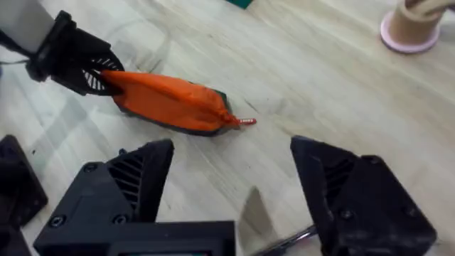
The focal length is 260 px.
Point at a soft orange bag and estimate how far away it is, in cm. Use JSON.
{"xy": [185, 107], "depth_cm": 39.4}
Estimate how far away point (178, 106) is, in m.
0.401
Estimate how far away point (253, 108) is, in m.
0.437
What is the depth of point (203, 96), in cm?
38.4
